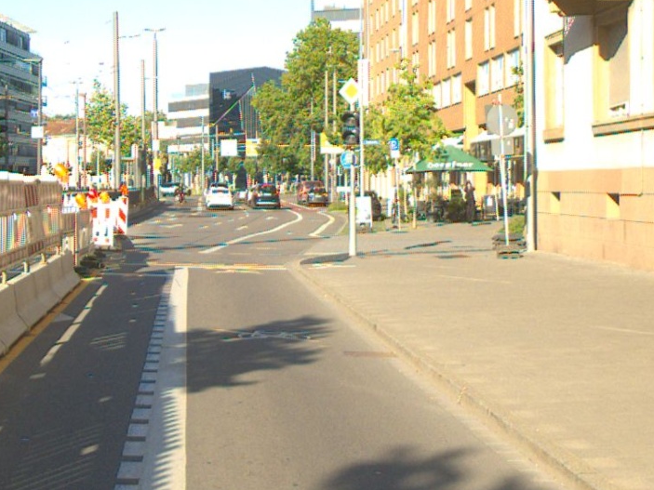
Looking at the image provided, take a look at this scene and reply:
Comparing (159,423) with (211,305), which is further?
(211,305)

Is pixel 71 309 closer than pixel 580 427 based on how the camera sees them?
No

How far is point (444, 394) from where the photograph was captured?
11654mm

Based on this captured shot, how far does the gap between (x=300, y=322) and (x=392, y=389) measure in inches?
220

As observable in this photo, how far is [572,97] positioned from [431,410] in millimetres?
19045

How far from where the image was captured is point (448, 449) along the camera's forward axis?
921cm

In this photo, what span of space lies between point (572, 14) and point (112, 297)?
40.4 ft

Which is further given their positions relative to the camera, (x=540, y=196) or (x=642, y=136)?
(x=540, y=196)

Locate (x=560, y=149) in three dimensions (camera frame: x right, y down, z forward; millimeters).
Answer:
(4604, -1813, 30135)

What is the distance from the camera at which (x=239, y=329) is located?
647 inches

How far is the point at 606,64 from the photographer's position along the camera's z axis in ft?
88.4

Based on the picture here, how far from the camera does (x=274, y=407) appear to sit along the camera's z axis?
34.9ft

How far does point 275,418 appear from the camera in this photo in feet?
33.5

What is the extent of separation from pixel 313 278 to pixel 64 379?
13.8m

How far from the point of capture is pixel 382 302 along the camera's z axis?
1913 centimetres

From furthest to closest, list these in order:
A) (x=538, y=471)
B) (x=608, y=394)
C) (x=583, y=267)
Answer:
(x=583, y=267)
(x=608, y=394)
(x=538, y=471)

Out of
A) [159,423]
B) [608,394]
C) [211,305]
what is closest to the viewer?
[159,423]

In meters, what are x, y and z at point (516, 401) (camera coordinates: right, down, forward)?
(1.32, 1.03, 10.66)

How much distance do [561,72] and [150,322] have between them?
1597 cm

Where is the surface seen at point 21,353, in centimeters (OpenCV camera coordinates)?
(-277, 95, 1356)

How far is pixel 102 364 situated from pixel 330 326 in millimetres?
4611

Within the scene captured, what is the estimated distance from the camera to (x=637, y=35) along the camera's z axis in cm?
2469

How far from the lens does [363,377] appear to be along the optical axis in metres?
12.5
